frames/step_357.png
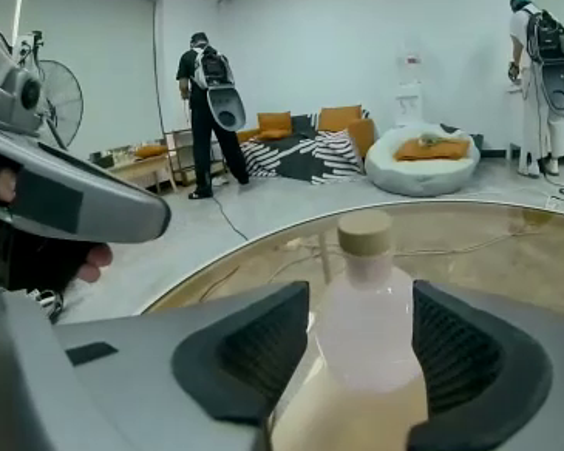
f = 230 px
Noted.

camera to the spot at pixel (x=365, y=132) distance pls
6.9 ft
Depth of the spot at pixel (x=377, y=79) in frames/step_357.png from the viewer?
6.6 ft
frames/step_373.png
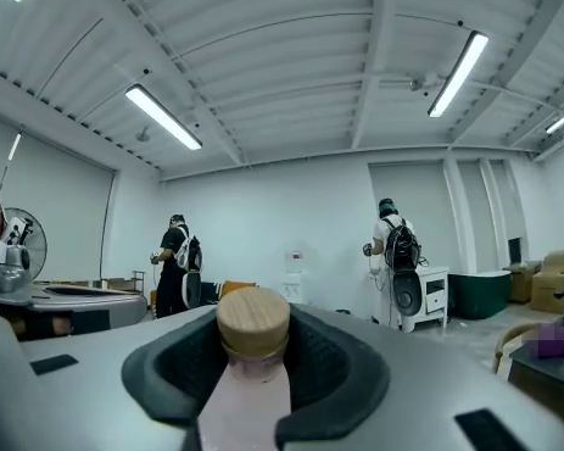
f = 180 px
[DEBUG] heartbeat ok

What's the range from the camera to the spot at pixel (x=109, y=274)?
6.8 ft
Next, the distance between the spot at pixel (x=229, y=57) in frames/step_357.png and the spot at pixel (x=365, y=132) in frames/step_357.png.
7.8 ft
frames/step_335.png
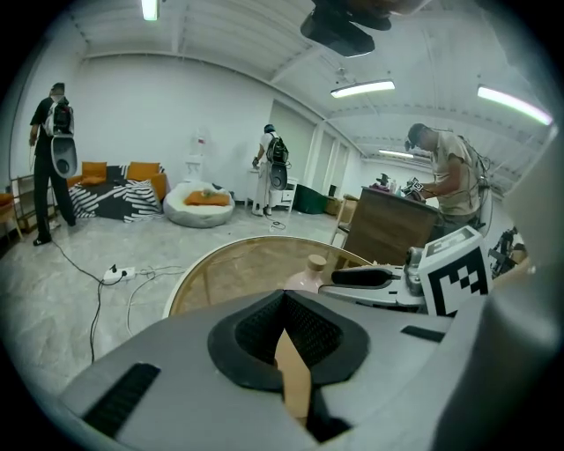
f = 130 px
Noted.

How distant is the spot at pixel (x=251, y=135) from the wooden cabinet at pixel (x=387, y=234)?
8.8 ft
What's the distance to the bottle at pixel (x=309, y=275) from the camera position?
0.7 ft
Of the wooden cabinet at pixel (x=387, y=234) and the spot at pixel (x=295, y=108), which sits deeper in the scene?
the spot at pixel (x=295, y=108)
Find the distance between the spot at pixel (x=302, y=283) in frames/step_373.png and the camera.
7.7 ft
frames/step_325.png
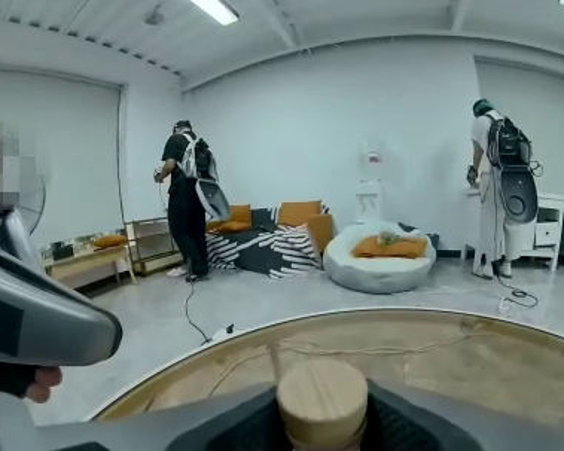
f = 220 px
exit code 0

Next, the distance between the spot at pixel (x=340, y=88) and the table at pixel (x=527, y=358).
9.5 ft
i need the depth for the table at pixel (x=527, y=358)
0.5 ft
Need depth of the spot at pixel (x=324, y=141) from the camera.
8.4 ft
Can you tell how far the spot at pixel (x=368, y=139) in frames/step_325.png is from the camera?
6.9 ft
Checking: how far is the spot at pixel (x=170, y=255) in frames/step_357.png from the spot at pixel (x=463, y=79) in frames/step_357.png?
9.3 ft
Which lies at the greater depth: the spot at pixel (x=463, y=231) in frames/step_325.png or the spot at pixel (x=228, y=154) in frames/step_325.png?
the spot at pixel (x=228, y=154) in frames/step_325.png
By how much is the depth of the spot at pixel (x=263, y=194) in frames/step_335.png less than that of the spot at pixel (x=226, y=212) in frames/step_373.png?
2.5 ft
